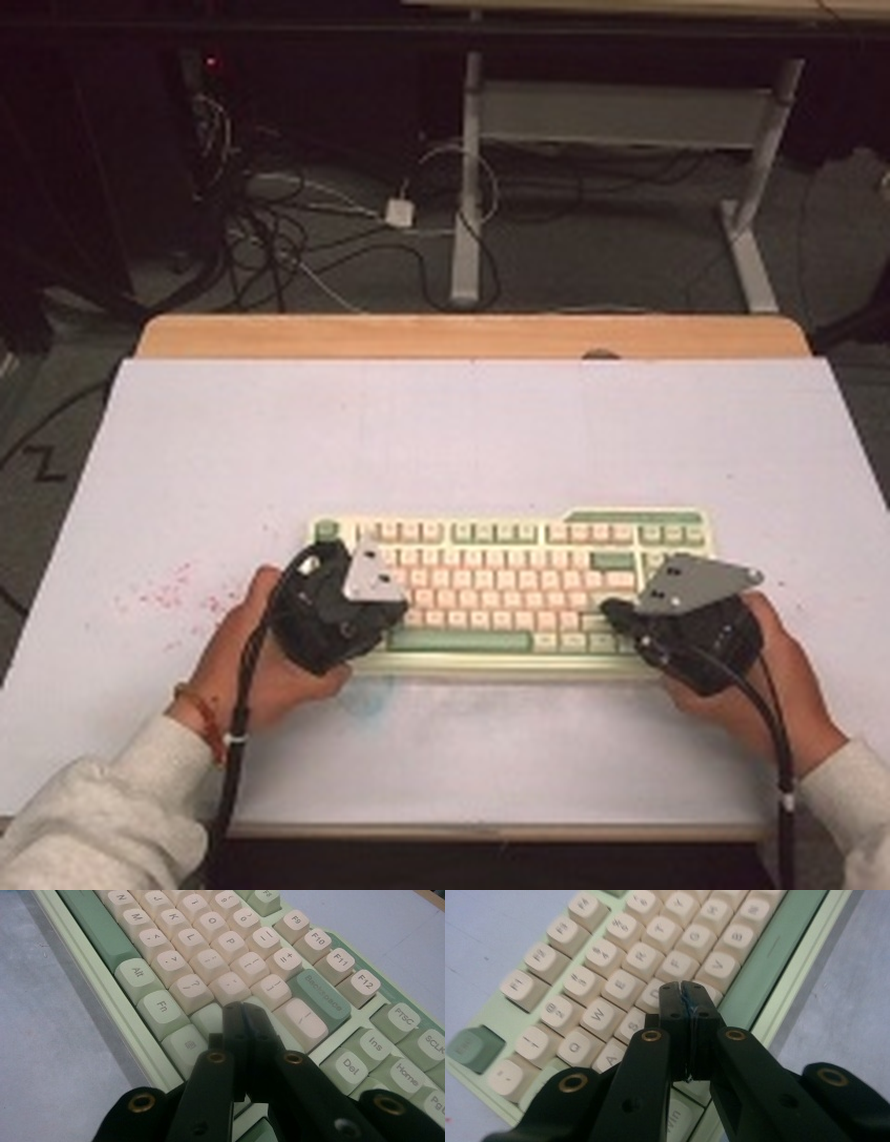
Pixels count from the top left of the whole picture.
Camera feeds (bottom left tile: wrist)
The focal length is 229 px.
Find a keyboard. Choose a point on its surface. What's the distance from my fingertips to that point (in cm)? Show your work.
Where the fingertips would meet: pixel (239, 1029), depth ≈ 11.2 cm
Keyboard: pixel (199, 937), depth ≈ 13.3 cm
Ahead = object depth - fingertip depth = 13.3 - 11.2 = 2.1 cm
Right of the fingertips ≈ -2.2 cm
Down from the fingertips ≈ -5.2 cm
Total distance = √(ahead² + right² + down²) = √(2.1² + (-2.2)² + (-5.2)²) = 6.0 cm
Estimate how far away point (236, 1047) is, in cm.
7.7
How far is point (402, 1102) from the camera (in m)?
0.057
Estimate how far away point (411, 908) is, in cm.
26.5
